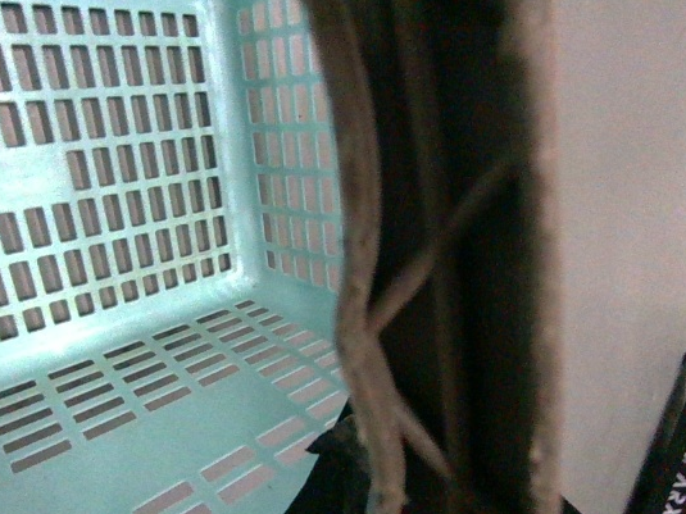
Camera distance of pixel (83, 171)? 11.5 inches.
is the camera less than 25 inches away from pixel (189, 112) Yes.
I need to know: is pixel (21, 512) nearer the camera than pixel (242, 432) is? Yes.
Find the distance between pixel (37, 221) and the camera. 11.1 inches.
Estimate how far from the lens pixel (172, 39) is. 12.0 inches.
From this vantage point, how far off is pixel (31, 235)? 11.1 inches.
